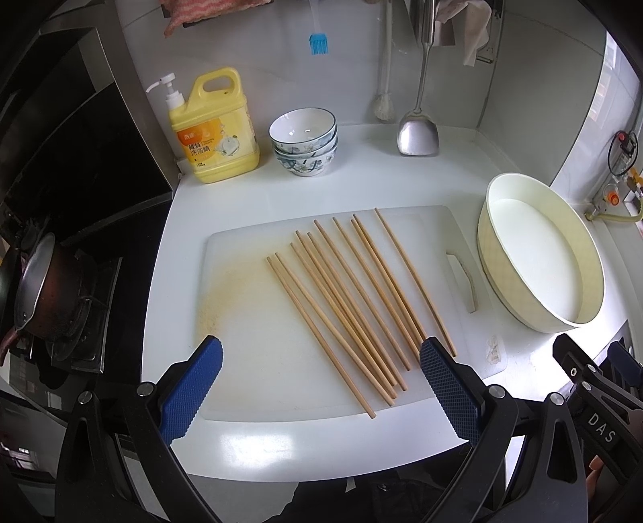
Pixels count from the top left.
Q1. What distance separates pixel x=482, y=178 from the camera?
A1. Around 43.1 cm

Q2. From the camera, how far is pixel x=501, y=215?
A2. Around 34.5 cm

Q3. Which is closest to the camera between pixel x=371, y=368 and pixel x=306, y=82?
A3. Pixel x=371, y=368

